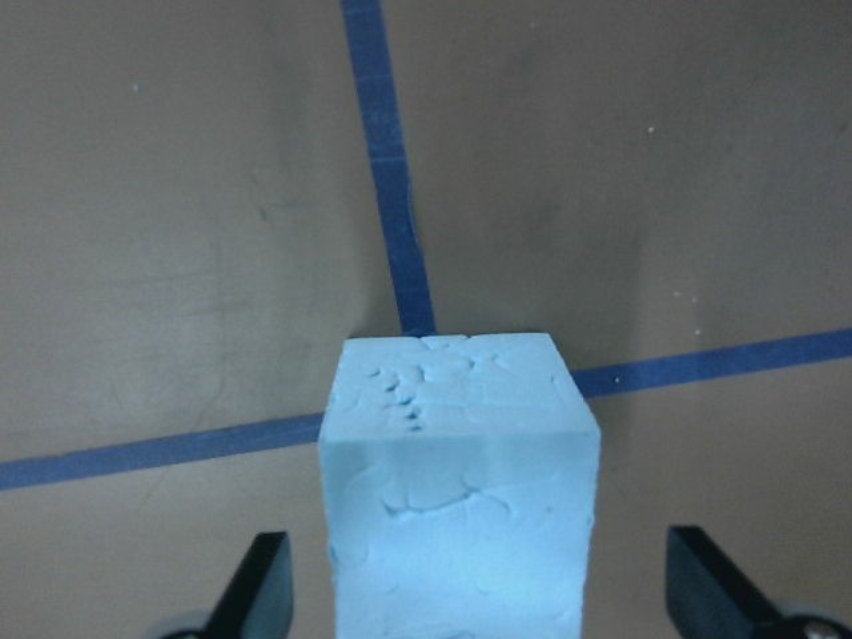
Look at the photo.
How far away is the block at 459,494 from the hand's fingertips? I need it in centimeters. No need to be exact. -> 3 centimeters
